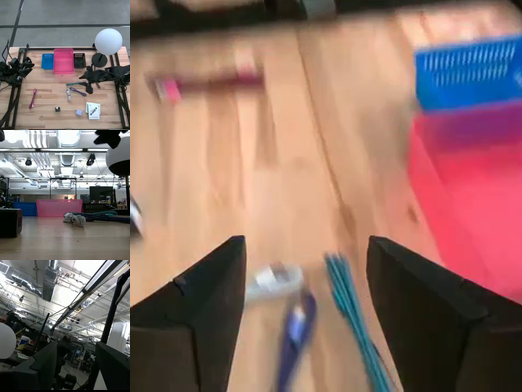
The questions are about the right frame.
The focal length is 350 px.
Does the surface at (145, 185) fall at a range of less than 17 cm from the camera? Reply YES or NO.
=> NO.
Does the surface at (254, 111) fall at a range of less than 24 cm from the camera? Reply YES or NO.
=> NO.
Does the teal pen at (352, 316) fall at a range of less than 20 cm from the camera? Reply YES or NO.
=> NO.
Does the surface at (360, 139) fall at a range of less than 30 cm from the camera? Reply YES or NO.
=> NO.
